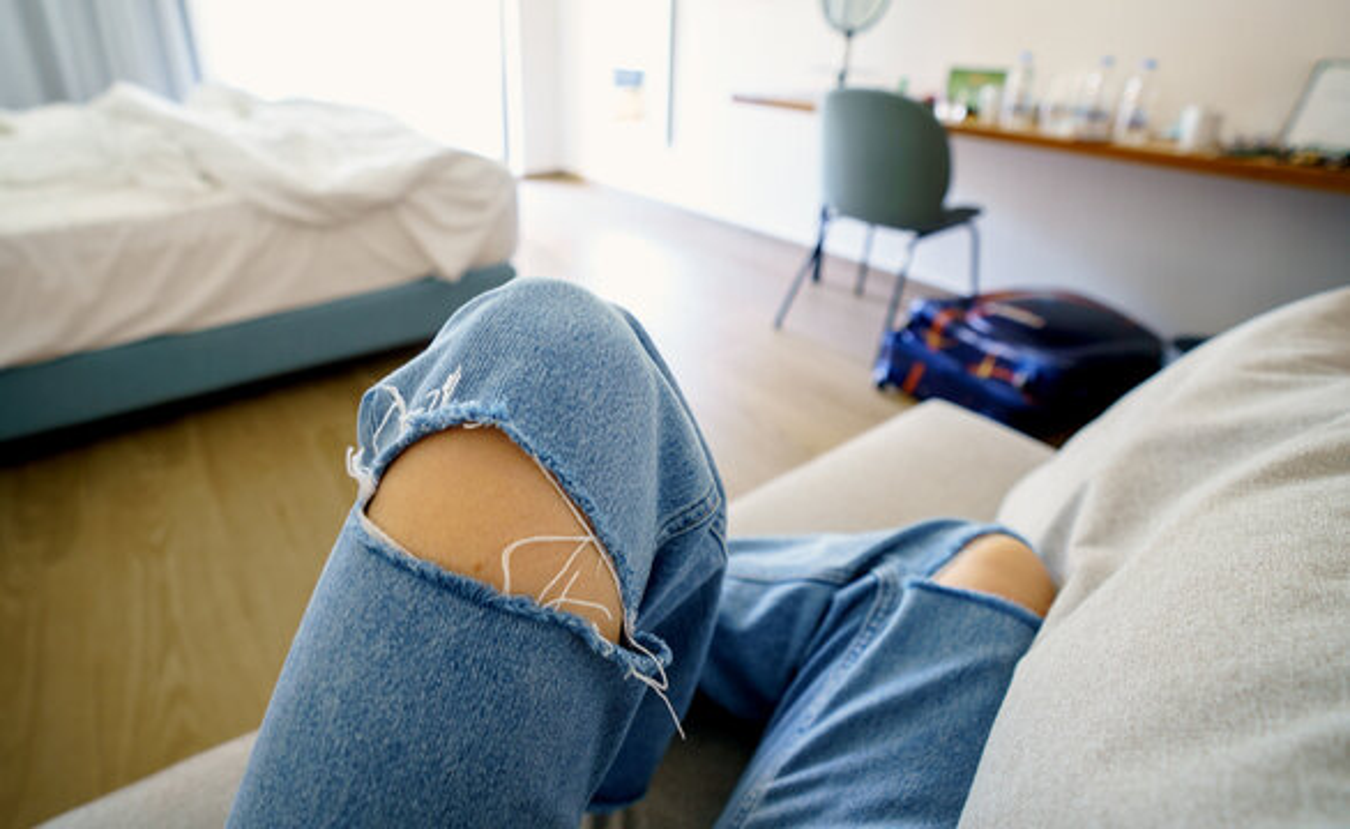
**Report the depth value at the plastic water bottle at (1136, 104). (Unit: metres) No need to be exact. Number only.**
2.1

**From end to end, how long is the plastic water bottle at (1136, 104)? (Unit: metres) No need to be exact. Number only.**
0.2

